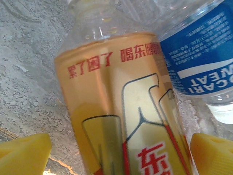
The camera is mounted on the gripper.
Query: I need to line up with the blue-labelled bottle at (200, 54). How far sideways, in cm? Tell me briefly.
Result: 4.7 cm to the right, roughly.
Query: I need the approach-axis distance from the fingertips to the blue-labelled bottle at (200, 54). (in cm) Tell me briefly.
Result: 1.5 cm or so.
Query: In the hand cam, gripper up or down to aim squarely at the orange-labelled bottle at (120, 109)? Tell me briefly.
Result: Nudge it up.
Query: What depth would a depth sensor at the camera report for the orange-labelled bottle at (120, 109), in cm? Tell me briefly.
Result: Depth: 6.3 cm.
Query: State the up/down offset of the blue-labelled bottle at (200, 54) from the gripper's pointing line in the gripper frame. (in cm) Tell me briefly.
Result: Go 5.3 cm up.
